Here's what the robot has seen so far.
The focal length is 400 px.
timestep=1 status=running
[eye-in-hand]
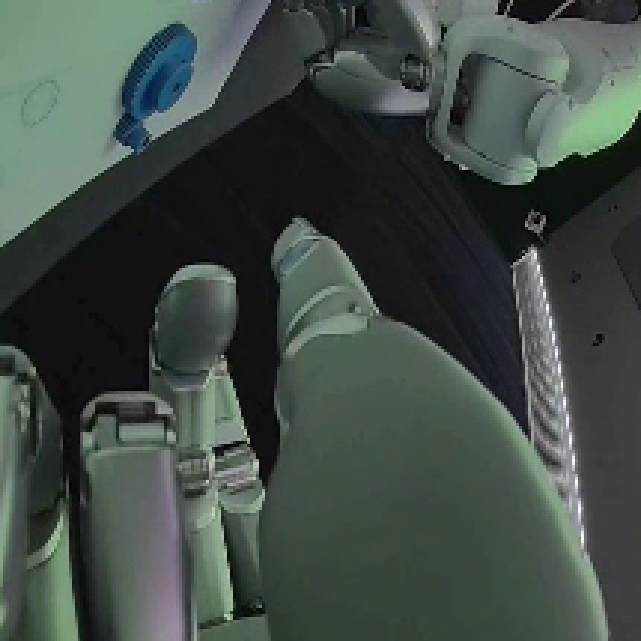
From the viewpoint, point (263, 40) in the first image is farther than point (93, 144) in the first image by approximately 189 millimeters.
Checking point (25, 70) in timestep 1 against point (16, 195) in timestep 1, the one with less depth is point (25, 70) in timestep 1.
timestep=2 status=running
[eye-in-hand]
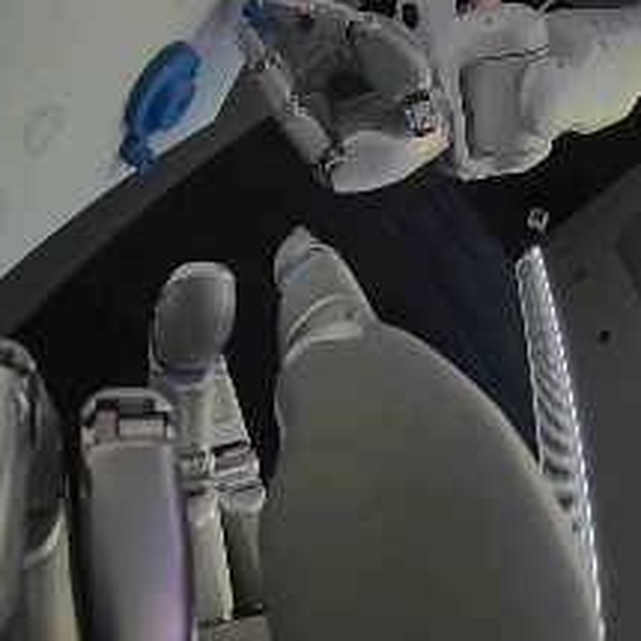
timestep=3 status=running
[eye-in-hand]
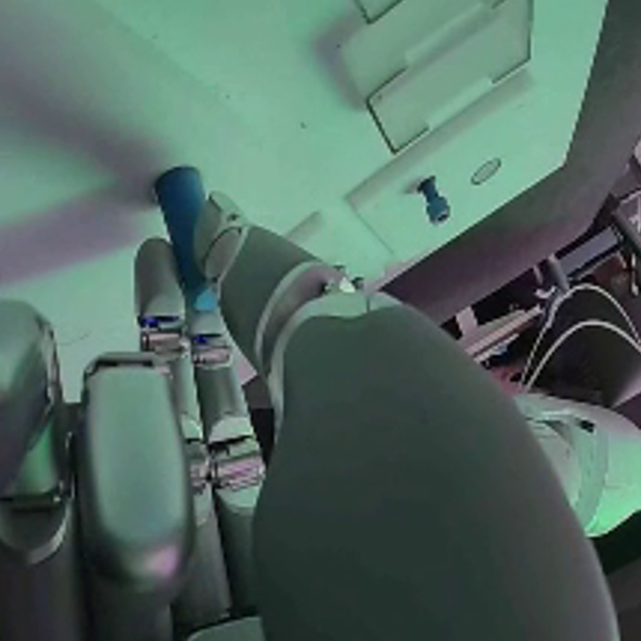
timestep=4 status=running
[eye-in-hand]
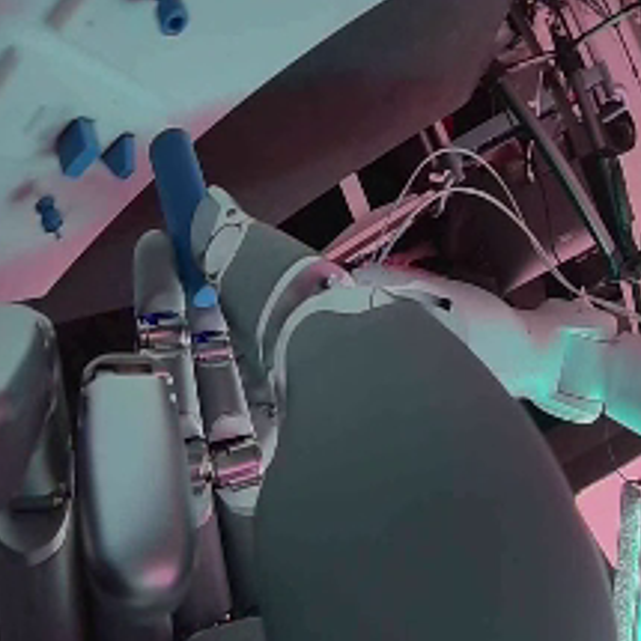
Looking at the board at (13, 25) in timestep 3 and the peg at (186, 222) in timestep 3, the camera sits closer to the board.
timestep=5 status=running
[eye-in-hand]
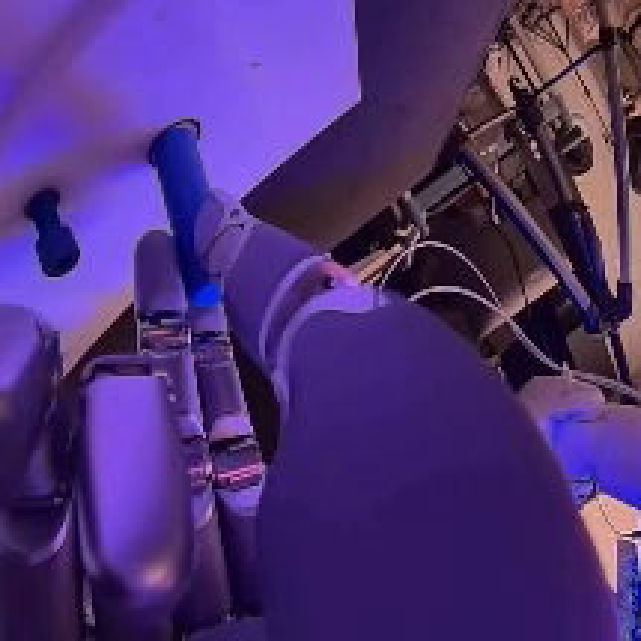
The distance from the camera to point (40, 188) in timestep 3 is 111 millimeters.
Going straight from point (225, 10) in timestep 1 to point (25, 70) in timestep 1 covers 179 millimeters.
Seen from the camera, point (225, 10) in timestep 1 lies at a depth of 271 millimeters.
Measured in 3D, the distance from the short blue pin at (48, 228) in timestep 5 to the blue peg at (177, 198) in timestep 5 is 42 millimeters.
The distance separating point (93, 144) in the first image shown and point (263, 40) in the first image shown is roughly 264 millimeters.
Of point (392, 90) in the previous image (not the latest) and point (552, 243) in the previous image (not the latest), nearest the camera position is point (392, 90) in the previous image (not the latest).
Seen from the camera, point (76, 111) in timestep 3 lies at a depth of 99 millimeters.
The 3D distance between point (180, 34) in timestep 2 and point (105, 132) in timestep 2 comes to 68 millimeters.
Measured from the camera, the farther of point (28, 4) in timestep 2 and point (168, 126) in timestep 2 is point (168, 126) in timestep 2.
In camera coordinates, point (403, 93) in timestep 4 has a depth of 449 millimeters.
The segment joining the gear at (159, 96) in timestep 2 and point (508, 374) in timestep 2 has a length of 2429 millimeters.
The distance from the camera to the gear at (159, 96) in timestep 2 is 231 millimeters.
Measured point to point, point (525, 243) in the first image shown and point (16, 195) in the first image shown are 4019 millimeters apart.
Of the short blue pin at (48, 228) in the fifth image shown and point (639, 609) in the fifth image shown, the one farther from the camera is point (639, 609) in the fifth image shown.
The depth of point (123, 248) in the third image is 158 millimeters.
